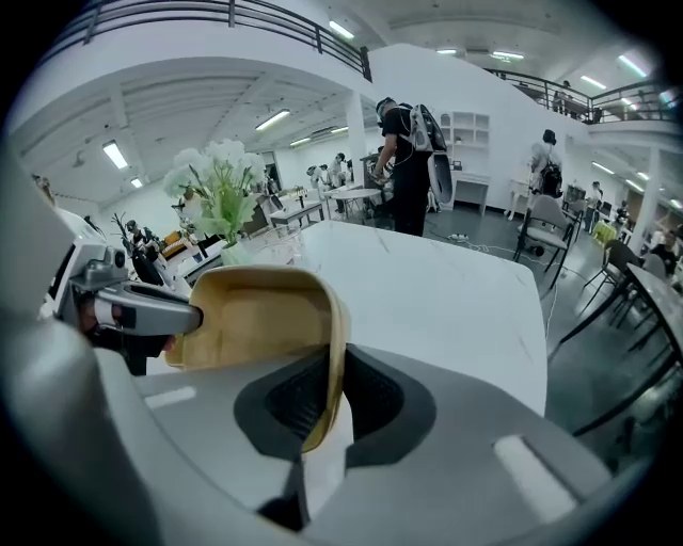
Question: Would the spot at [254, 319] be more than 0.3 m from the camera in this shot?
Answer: nope

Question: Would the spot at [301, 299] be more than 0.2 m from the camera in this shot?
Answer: nope

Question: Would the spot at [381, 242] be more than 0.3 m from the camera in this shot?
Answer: yep

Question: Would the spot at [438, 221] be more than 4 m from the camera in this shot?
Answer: nope

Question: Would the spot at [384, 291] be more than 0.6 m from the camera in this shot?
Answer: nope

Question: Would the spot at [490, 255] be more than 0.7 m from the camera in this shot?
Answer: nope

